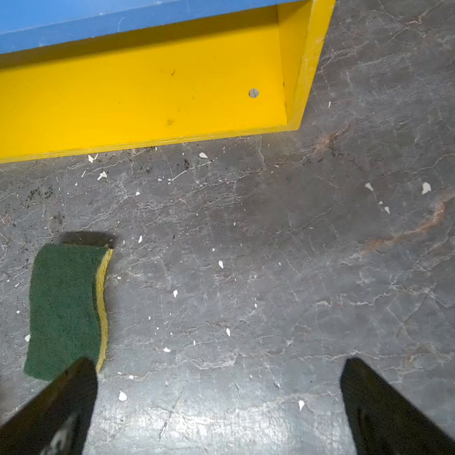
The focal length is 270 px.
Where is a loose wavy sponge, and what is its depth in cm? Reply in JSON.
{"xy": [63, 308], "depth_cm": 24.2}
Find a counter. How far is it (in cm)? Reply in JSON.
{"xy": [434, 267], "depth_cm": 22.7}
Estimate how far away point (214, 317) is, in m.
0.245
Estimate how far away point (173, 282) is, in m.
0.257
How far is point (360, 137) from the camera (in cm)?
25.7
